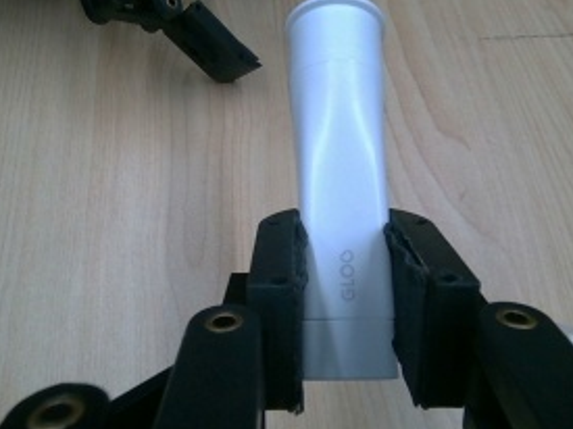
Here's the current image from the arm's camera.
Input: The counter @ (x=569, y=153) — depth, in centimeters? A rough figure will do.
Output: 22 cm
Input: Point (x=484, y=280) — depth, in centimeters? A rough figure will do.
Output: 19 cm
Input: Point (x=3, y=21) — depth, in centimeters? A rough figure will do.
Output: 23 cm
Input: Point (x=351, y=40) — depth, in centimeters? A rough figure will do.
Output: 10 cm
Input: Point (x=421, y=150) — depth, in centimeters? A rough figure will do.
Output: 21 cm
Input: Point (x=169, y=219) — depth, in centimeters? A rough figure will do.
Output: 19 cm
